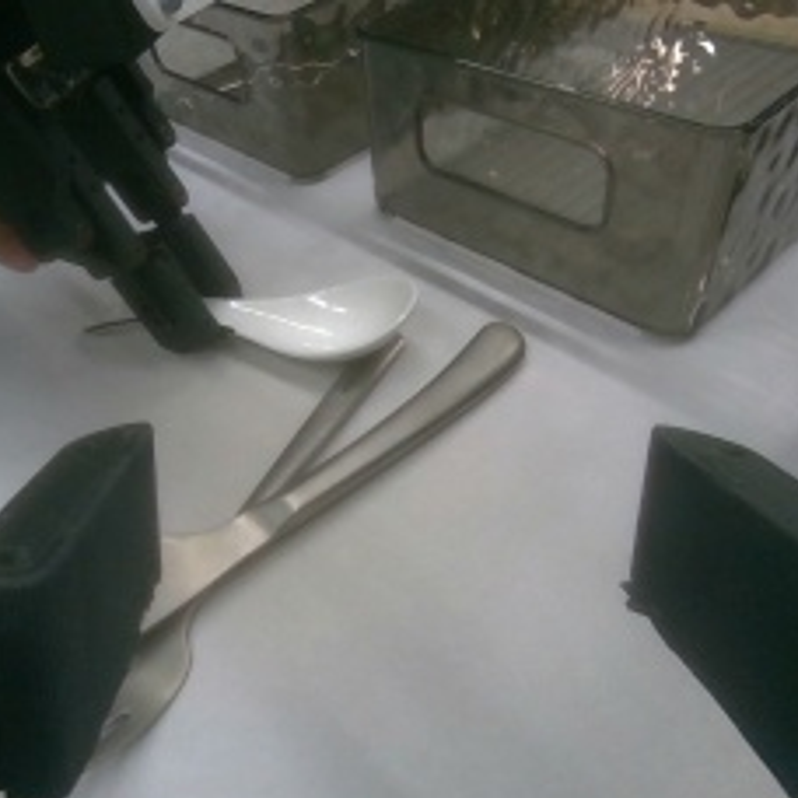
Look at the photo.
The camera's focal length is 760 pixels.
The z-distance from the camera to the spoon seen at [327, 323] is 0.275 meters.
